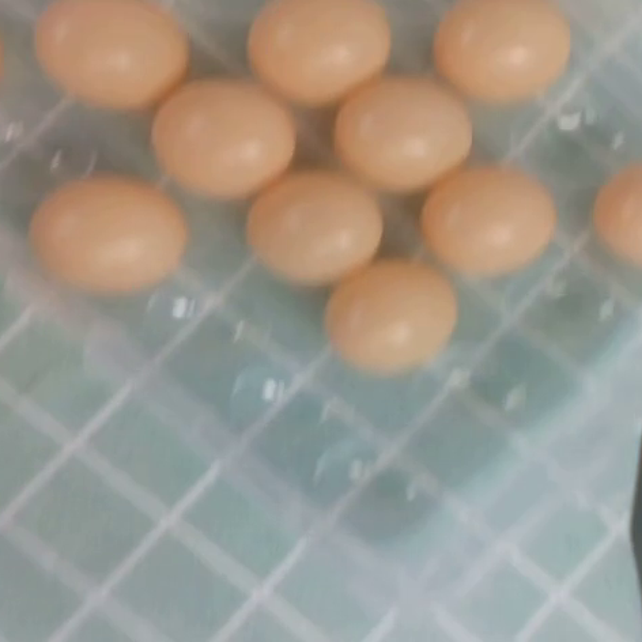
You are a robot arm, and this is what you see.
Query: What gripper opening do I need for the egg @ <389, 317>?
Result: 51 mm
